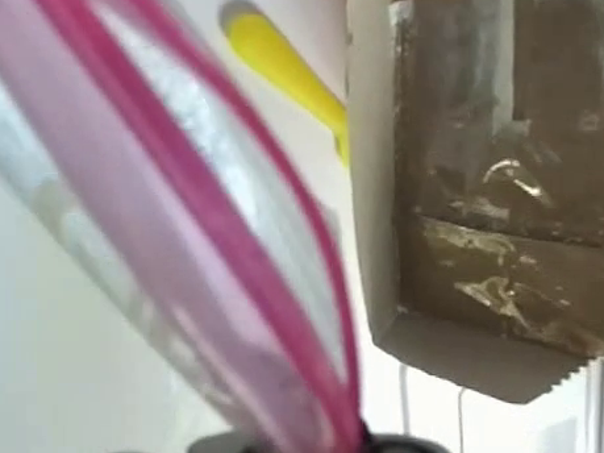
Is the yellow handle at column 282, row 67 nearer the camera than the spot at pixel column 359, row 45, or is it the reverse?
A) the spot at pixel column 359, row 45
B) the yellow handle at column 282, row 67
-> A
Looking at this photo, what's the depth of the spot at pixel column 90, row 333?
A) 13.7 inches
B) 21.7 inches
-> B
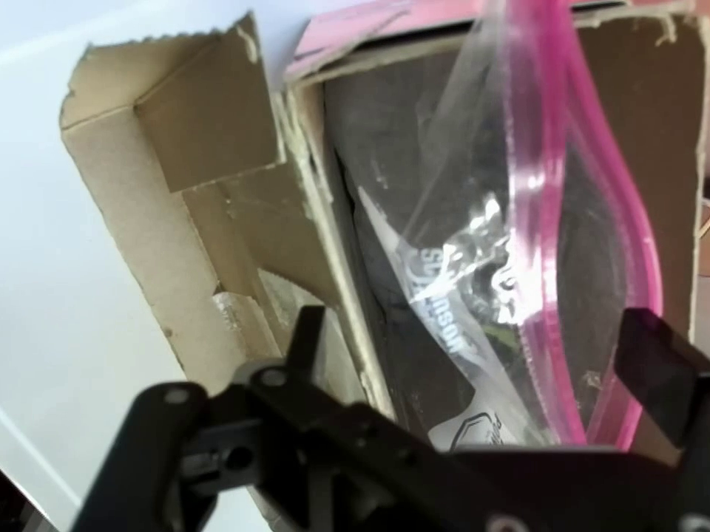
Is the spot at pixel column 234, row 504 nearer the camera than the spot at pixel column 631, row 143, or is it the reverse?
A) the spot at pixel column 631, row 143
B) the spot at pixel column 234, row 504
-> A
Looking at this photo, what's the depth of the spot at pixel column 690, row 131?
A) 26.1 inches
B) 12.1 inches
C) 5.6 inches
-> C
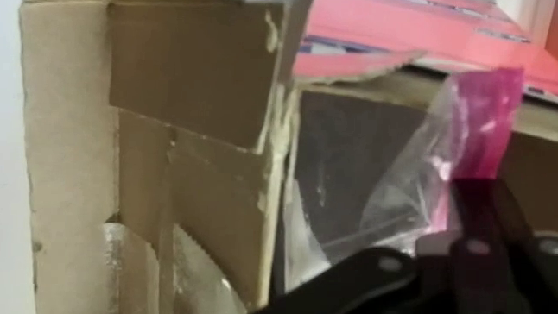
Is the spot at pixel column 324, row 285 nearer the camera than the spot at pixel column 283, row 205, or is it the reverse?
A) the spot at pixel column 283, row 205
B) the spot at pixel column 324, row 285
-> B
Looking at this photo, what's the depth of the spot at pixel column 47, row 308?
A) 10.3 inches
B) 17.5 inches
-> A
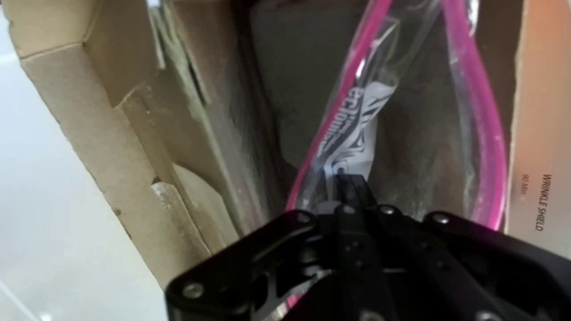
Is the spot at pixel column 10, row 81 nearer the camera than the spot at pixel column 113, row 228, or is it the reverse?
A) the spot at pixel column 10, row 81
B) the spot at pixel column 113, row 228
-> A
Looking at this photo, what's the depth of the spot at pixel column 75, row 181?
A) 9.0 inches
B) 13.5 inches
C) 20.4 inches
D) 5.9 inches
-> B
